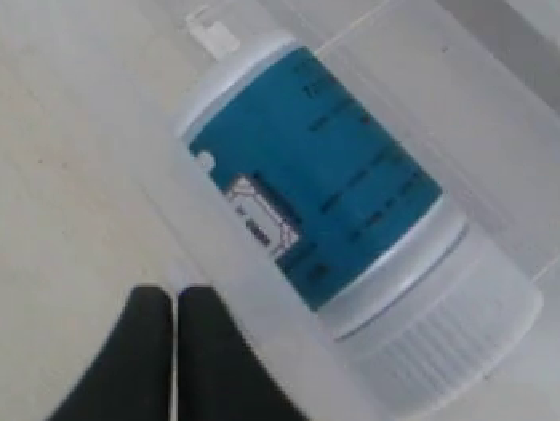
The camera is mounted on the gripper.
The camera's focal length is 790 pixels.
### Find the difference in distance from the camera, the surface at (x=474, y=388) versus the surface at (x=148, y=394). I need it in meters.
0.259m

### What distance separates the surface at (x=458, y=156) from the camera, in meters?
0.368m

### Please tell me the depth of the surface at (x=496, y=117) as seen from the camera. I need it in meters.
0.377m

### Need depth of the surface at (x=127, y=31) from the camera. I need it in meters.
0.347m

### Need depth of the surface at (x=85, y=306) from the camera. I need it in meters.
0.318m

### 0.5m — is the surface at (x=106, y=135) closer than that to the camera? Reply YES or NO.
YES

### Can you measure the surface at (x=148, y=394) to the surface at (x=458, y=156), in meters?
0.300m

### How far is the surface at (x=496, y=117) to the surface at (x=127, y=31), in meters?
0.175m

